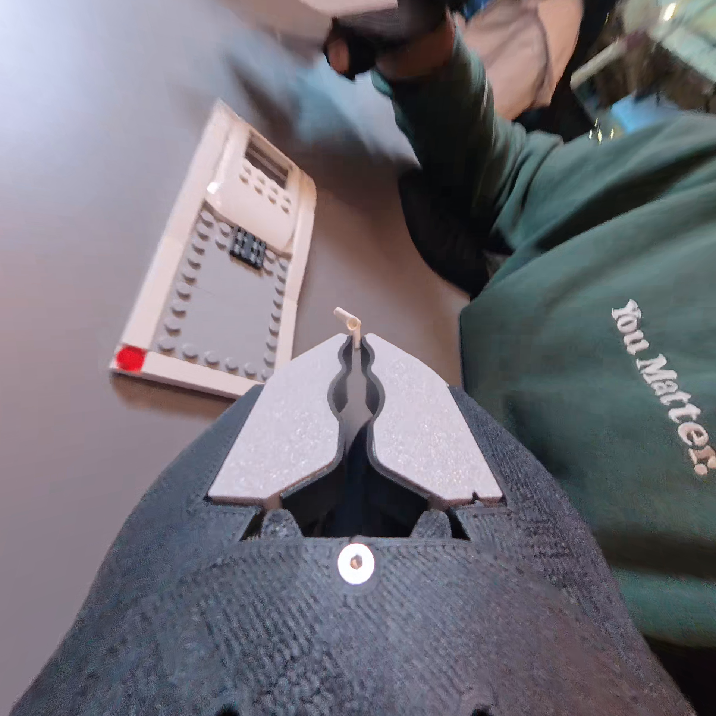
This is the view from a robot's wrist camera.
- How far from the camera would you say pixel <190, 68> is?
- Its depth is about 16.4 cm.
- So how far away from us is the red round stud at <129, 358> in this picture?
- The red round stud at <129, 358> sits about 10.0 cm away.
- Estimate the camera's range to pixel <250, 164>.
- Depth: 15.7 cm.
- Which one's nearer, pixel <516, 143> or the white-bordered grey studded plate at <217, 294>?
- The nearer one is the white-bordered grey studded plate at <217, 294>.
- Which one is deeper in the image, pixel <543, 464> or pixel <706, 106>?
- Pixel <706, 106>, it's more distant.
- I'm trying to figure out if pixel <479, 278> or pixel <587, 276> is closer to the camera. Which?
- Pixel <587, 276> is in front.
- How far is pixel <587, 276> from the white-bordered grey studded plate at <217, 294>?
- Somewhere around 30.4 cm.
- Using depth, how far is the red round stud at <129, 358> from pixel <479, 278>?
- About 37.4 cm.
